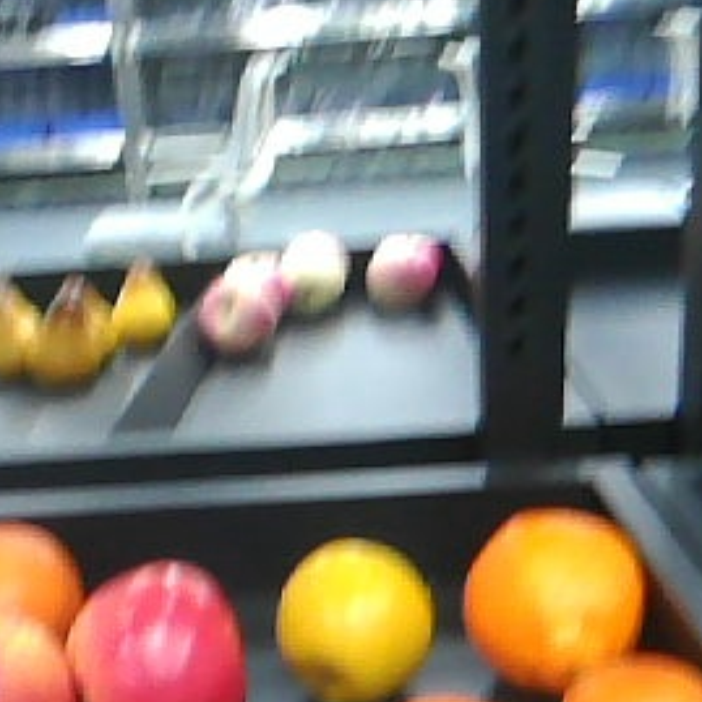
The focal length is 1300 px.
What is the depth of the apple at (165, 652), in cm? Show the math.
Actual span ≈ 8.5 cm
Endpoints: (78, 687), (238, 624)
Span in pixels = sqrt((238 - 78)^2 + (687 - 624)^2) = 172 px
Depth = focal length * actual span / span in pixels = 1300 * 8.5 / 172 = 64.2 cm
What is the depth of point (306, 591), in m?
0.683
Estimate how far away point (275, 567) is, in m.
0.875
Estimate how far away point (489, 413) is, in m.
0.807
